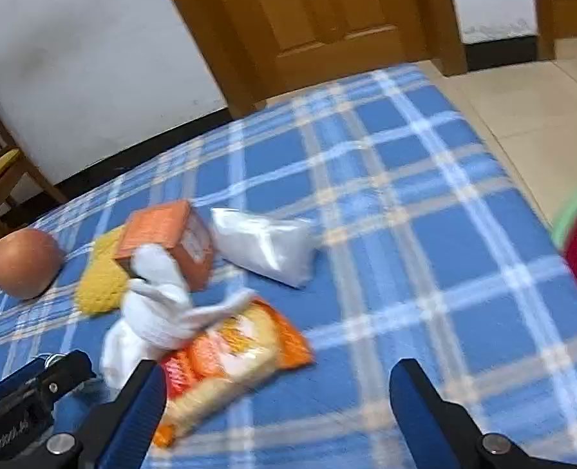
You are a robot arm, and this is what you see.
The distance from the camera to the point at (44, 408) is 14 cm.
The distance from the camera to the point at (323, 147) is 31 cm.
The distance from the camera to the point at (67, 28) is 126 cm.
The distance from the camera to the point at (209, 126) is 164 cm.
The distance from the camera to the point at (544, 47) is 126 cm.
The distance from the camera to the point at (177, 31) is 133 cm.
